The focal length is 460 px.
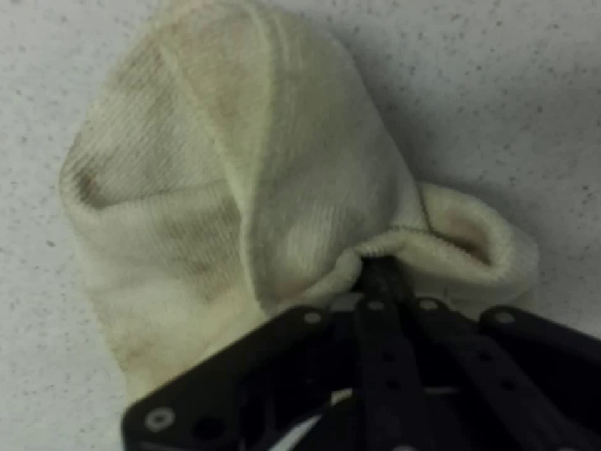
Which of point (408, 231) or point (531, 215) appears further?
point (531, 215)

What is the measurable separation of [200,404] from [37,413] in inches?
6.92

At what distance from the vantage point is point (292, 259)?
0.15 metres

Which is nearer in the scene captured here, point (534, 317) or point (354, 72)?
point (534, 317)

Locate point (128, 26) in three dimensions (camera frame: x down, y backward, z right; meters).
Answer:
(-0.063, -0.143, -0.054)

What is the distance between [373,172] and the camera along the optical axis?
15.3cm

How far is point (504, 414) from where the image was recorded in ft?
0.27

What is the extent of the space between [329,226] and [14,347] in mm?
154

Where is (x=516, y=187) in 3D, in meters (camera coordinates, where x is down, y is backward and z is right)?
(-0.015, -0.179, 0.083)

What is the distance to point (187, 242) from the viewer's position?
0.504ft

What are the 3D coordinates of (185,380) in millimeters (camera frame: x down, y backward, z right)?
(33, -96, -24)

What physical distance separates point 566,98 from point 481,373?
117mm

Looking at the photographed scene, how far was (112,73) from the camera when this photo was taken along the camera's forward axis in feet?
0.47

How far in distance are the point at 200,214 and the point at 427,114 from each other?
0.09 meters

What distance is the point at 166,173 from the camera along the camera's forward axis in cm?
14.9

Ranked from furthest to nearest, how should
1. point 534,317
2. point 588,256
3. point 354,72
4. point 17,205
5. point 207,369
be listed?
point 588,256
point 17,205
point 354,72
point 534,317
point 207,369

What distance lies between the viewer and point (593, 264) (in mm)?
198

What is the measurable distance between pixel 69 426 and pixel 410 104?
0.22 meters

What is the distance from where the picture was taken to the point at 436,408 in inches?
3.58

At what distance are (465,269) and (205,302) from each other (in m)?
0.09

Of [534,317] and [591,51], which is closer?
[534,317]

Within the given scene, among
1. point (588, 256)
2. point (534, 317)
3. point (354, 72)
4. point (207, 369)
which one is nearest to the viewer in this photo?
point (207, 369)

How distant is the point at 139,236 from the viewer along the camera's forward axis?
0.491 feet
